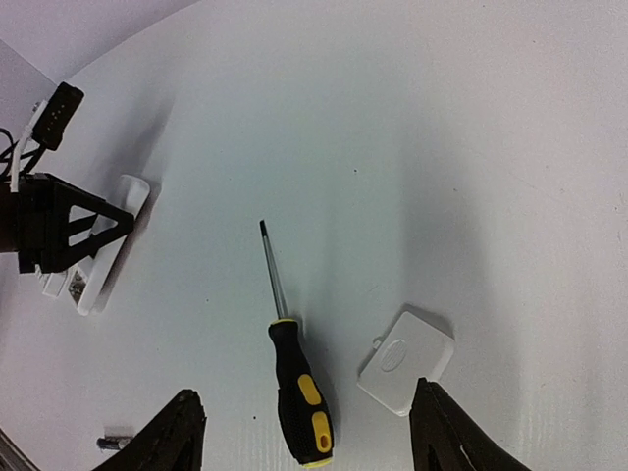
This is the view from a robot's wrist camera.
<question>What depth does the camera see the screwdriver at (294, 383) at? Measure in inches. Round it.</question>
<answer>7 inches.</answer>
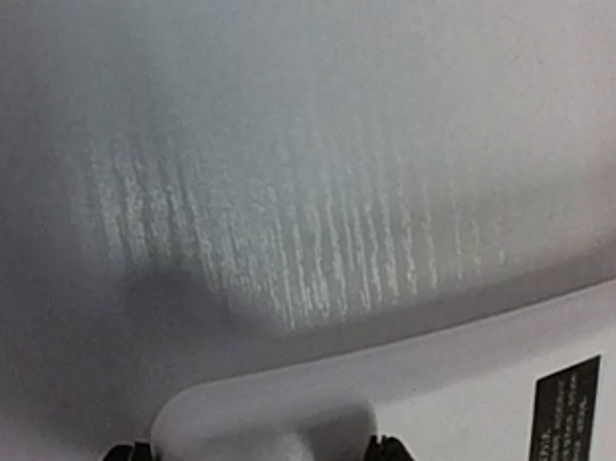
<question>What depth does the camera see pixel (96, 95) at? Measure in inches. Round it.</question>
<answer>4 inches.</answer>
